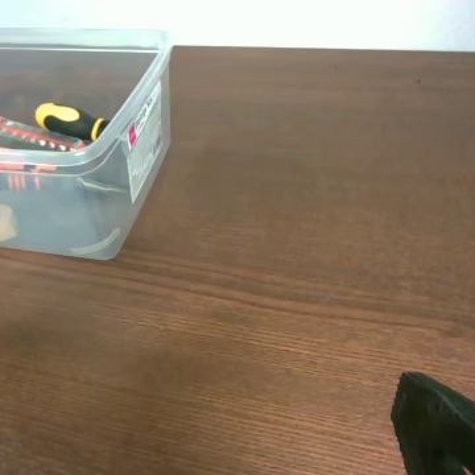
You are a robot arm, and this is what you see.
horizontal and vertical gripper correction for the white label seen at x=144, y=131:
Left by 3.2 centimeters, up by 1.1 centimeters
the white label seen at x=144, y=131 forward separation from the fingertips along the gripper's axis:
24.1 centimeters
